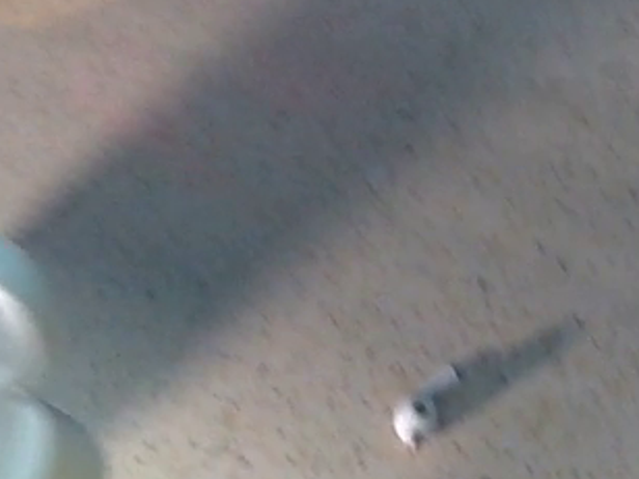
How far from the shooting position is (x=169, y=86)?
0.432m

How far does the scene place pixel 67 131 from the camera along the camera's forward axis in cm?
44.9

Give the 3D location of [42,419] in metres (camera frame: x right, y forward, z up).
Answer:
(-0.036, 0.109, -0.024)

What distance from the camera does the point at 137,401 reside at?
0.357m

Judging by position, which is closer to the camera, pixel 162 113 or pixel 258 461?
pixel 258 461

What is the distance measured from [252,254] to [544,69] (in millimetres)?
151

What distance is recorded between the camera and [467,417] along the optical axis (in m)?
0.295

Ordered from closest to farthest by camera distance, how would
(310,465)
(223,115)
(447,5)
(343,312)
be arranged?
(310,465), (343,312), (447,5), (223,115)

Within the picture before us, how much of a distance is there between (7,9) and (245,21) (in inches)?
7.29

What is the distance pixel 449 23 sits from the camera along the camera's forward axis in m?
0.373

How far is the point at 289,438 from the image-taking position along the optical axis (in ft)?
1.051

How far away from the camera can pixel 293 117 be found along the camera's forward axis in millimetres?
388

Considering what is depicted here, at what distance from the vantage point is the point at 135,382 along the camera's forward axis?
1.185 feet

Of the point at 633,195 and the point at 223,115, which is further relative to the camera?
the point at 223,115

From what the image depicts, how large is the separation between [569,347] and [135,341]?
0.626ft

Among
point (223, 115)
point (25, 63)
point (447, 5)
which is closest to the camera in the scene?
point (447, 5)

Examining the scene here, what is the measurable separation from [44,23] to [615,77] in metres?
0.341

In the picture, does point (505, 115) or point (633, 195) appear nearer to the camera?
point (633, 195)

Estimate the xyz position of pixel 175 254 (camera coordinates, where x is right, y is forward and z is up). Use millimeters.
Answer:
(-66, 382, -7)

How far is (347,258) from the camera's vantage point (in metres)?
0.344

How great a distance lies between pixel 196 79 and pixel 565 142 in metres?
0.197

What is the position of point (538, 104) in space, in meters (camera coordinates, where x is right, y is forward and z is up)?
(0.092, 0.336, 0.057)
